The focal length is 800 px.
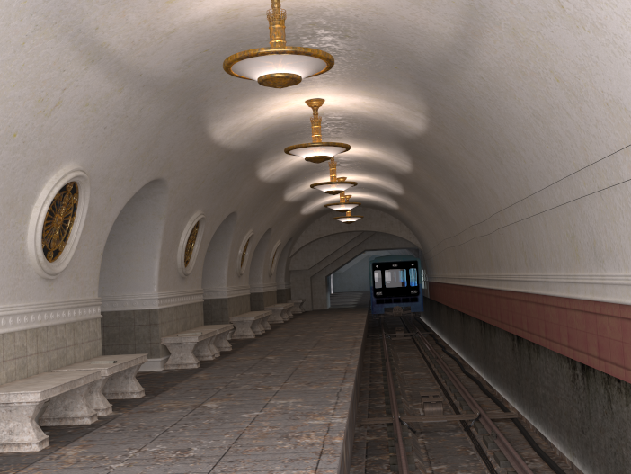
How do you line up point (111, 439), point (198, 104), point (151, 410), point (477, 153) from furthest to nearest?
point (477, 153) → point (198, 104) → point (151, 410) → point (111, 439)

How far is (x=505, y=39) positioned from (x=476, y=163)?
489 cm

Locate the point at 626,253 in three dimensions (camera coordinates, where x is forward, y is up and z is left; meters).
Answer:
(6.58, -0.13, -2.58)

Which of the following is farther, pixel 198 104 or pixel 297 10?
pixel 198 104

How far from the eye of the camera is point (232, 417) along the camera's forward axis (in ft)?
25.9

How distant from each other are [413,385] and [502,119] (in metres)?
9.98

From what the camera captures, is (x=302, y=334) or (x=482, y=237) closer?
(x=482, y=237)

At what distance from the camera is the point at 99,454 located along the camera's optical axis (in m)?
6.49

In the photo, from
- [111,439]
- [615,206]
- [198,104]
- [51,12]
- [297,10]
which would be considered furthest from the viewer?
[198,104]

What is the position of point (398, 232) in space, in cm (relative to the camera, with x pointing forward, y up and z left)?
(3100, 18, -324)

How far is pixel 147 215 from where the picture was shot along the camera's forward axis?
12.4 m

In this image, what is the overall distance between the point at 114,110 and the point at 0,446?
355 centimetres

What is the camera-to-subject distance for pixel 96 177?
911cm

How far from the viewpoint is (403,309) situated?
1387 inches

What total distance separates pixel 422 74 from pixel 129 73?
3398mm

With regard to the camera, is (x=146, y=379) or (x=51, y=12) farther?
(x=146, y=379)

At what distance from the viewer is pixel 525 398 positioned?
40.5 ft

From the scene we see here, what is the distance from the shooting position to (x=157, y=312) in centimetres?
1275

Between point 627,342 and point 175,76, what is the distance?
5388 mm

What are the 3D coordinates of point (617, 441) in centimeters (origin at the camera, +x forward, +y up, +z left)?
(762, -195, -288)

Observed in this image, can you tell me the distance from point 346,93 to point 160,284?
435 cm

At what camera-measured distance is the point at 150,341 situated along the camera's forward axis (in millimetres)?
12730

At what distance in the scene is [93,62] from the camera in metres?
7.25
